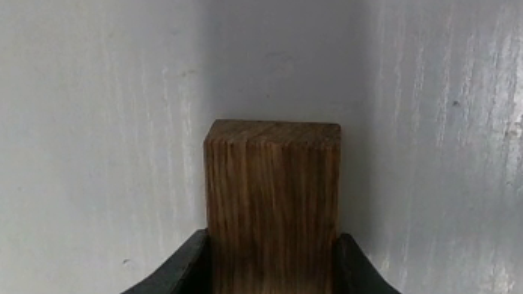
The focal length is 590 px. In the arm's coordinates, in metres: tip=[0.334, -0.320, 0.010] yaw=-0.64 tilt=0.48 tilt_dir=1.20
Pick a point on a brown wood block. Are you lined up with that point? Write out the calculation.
Brown wood block: at (272, 171)
Where the gripper would land: (274, 245)
Offset right in the image ≈ 0.002 m
Offset up in the image ≈ 0.025 m
Image right, in the arm's axes = (cos(yaw), sin(yaw)) = (cos(-0.64), sin(-0.64)) = (0.802, -0.597)
Image up, in the arm's axes = (-sin(yaw), cos(yaw)) = (0.597, 0.802)
Move = offset right × image right + offset up × image up = 0.002 × (0.802, -0.597) + 0.025 × (0.597, 0.802) = (0.017, 0.019) m
Target = tip + move = (0.334, -0.320) + (0.017, 0.019) = (0.351, -0.301) m
Length of the move = √(0.017² + 0.019²) = 0.025 m
Lined up (within 0.02 m)? 0.025 ≥ 0.02, so no
